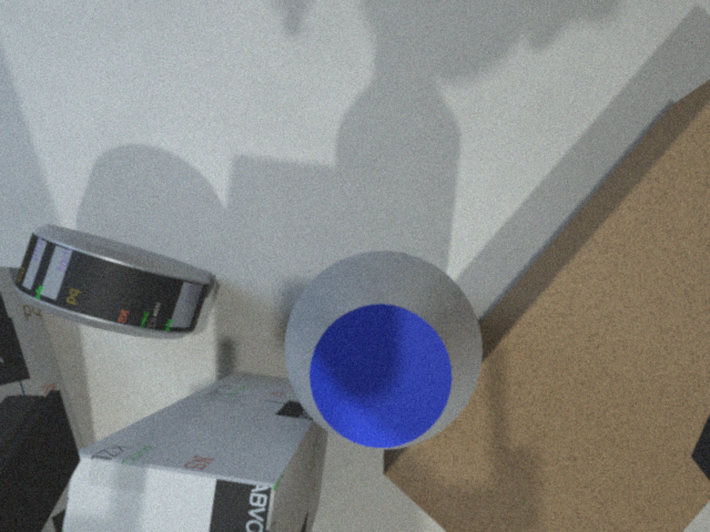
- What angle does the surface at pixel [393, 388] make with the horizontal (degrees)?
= 0
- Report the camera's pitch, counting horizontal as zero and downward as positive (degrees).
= 85
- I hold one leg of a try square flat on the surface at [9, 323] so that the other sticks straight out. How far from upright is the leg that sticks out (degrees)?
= 90
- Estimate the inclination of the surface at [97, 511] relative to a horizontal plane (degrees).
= 0
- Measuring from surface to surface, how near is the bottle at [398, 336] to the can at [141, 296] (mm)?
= 60
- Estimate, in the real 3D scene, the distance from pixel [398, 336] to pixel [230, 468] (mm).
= 71
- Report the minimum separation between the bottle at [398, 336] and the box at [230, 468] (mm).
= 12
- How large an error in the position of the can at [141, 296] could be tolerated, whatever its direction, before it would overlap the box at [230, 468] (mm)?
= 28
